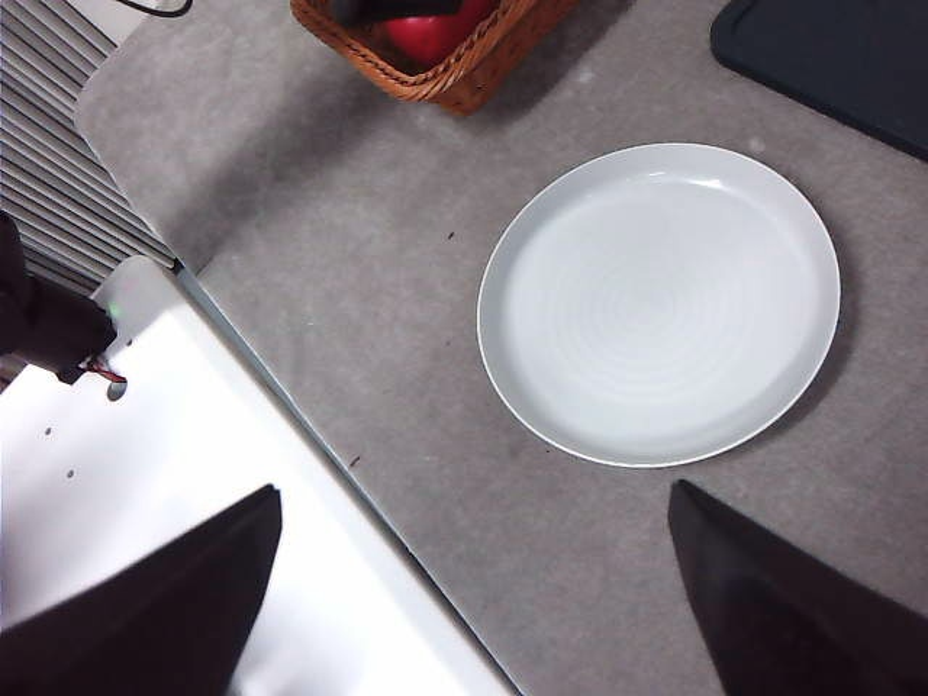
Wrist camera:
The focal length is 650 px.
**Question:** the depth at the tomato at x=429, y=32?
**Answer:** 44.0cm

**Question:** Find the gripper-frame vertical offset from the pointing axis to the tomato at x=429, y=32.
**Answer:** Up 10.9cm

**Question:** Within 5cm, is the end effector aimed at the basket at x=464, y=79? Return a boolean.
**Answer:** False

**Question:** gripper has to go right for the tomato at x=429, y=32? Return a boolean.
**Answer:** False

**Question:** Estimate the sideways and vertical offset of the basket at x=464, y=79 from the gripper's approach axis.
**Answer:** Left 0.7cm, then up 8.0cm

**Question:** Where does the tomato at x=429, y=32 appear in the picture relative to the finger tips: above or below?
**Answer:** Above

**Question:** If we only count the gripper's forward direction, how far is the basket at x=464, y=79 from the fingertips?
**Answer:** 35.0cm

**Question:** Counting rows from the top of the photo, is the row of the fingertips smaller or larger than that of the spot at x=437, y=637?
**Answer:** Smaller

